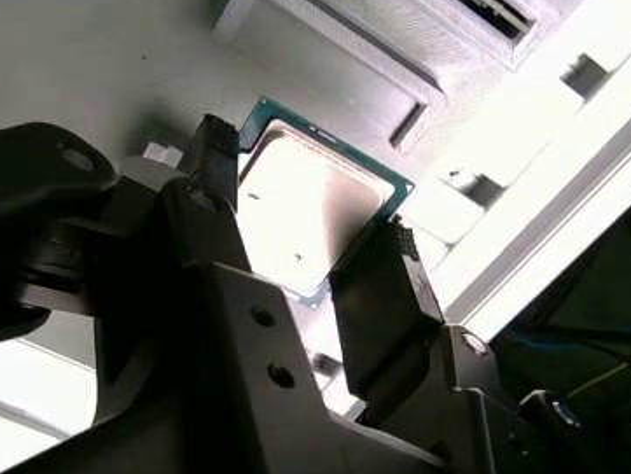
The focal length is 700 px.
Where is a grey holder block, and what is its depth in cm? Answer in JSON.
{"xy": [273, 20], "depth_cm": 16.0}
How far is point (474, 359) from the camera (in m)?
0.12
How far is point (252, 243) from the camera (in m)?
0.16
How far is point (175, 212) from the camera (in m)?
0.11
